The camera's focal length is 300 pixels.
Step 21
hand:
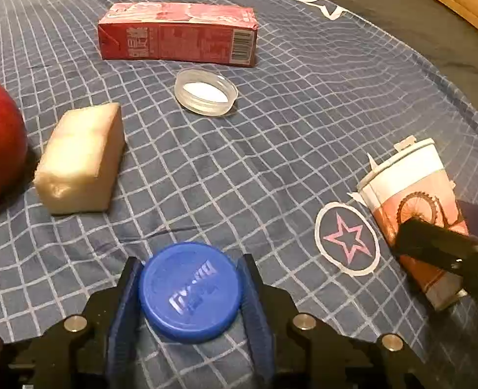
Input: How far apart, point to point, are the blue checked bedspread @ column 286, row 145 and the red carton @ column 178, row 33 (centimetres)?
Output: 11.7 centimetres
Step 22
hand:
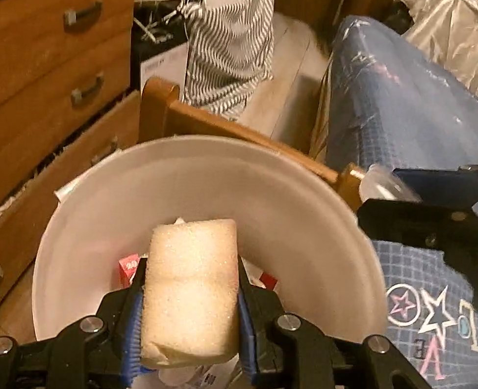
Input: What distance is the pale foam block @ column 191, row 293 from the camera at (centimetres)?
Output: 9.2 centimetres
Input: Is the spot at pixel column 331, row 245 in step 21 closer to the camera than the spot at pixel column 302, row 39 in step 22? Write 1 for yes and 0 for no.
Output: 1
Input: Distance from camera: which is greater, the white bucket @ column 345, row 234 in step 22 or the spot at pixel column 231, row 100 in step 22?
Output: the spot at pixel column 231, row 100 in step 22
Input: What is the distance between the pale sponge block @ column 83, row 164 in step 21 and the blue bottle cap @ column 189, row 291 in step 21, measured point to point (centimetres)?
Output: 6.5 centimetres
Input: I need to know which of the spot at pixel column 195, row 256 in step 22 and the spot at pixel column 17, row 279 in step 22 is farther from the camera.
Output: the spot at pixel column 17, row 279 in step 22
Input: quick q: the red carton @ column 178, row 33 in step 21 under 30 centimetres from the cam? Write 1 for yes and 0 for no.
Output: 1
